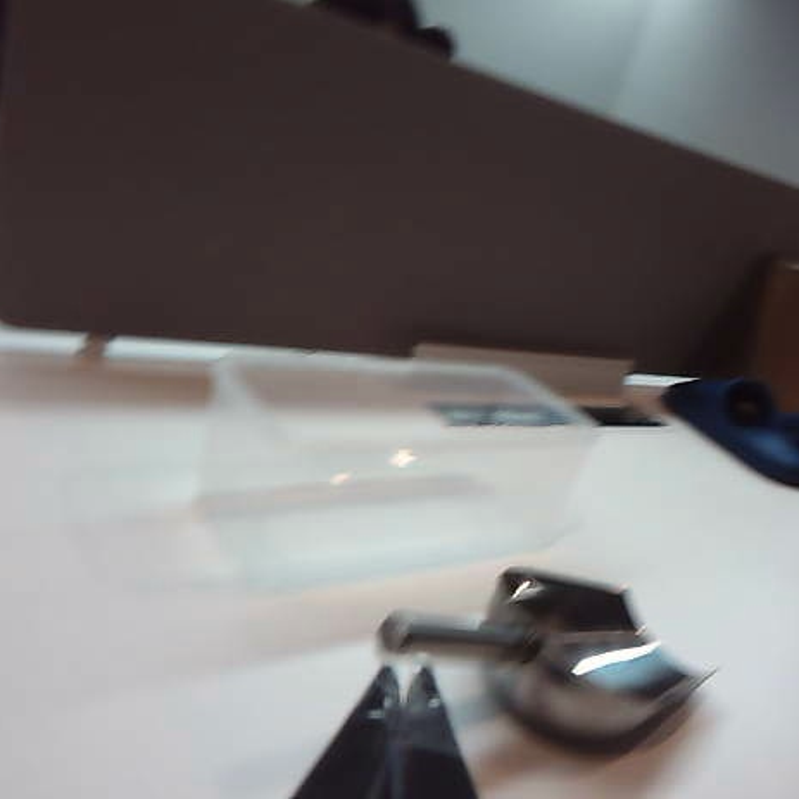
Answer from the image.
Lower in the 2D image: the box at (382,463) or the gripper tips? The gripper tips are lower in the 2D image.
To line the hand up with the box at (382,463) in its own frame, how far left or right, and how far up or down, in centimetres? You'd move 5.2 cm to the left and 8.2 cm down.
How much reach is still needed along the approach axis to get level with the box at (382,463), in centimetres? 24.6 cm along the approach axis.
